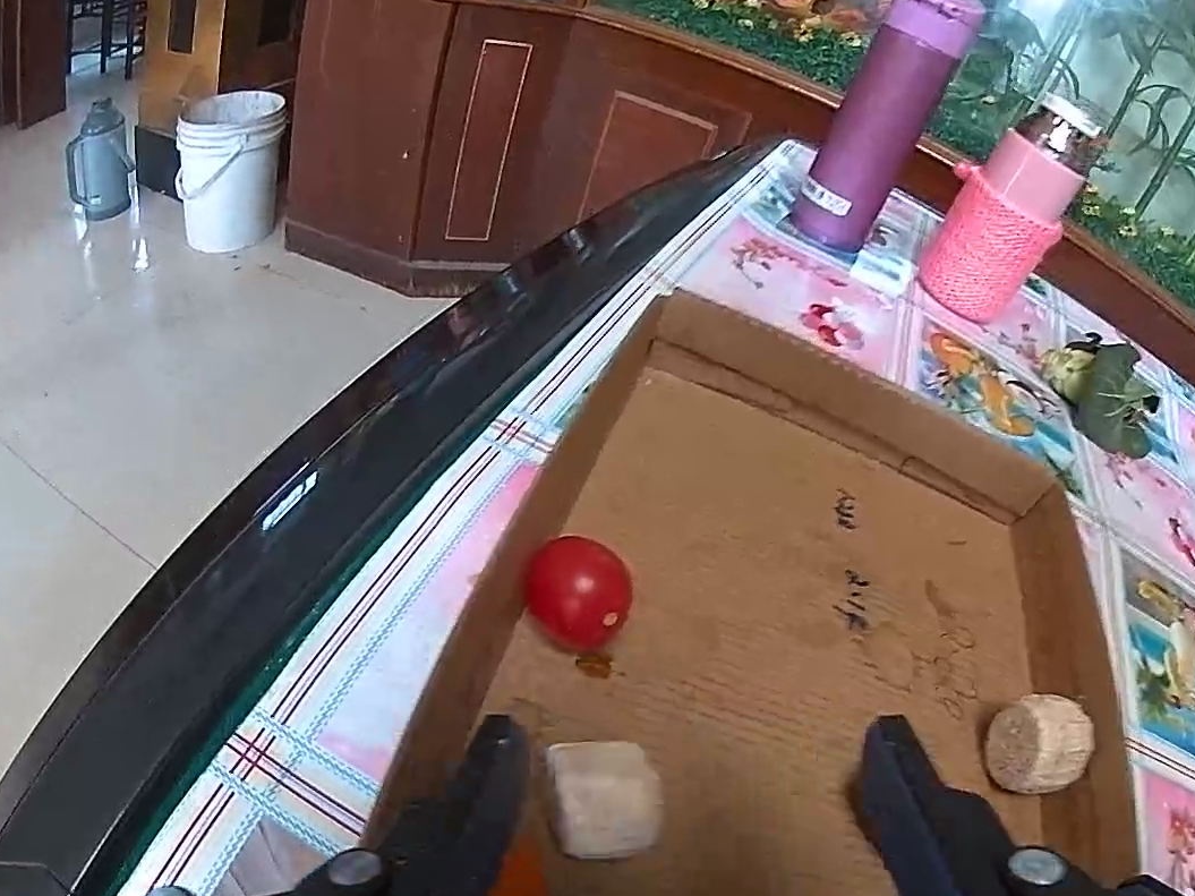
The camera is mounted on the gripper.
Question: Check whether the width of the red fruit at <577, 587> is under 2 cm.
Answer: No

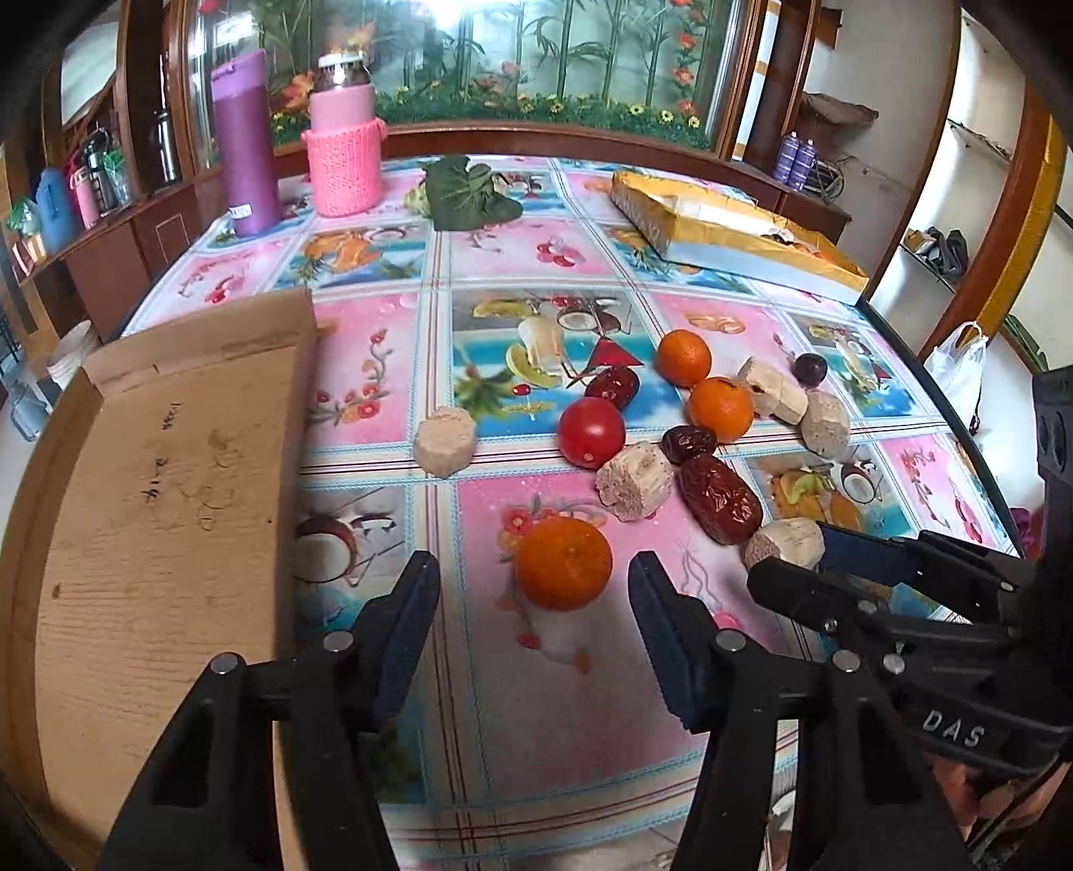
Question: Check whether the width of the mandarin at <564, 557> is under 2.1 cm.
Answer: No

